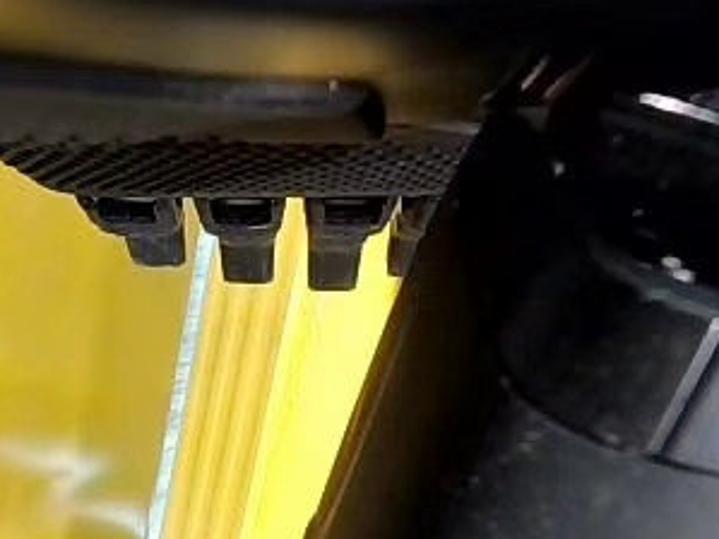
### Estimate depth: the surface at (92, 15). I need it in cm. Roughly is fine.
6 cm

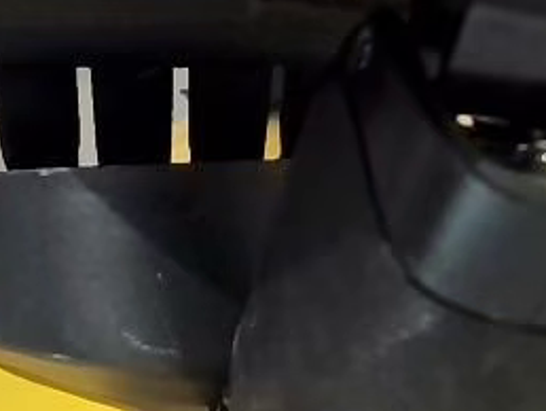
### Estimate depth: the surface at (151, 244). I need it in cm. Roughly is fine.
9 cm

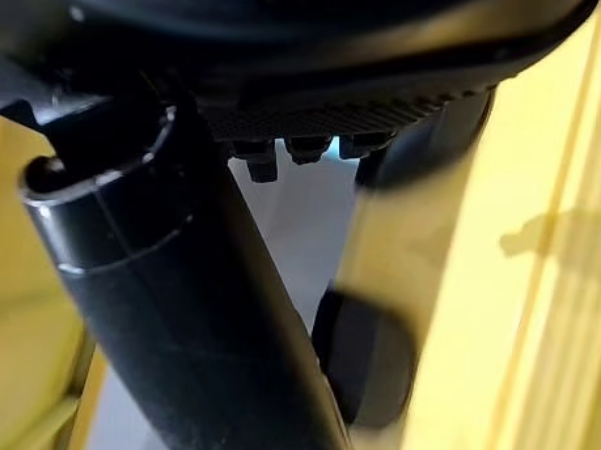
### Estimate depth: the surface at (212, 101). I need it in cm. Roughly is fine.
6 cm

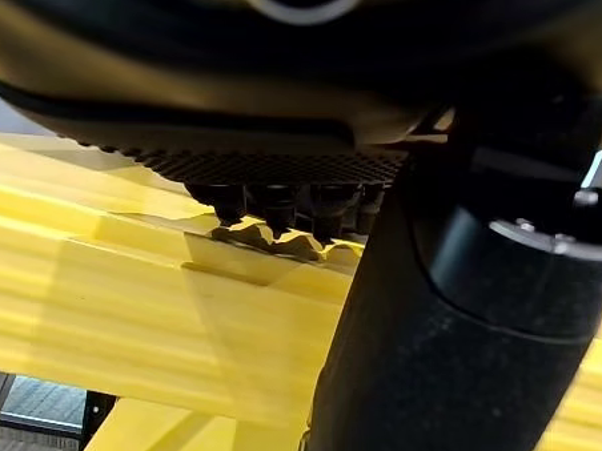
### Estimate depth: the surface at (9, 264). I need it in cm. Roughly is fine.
11 cm

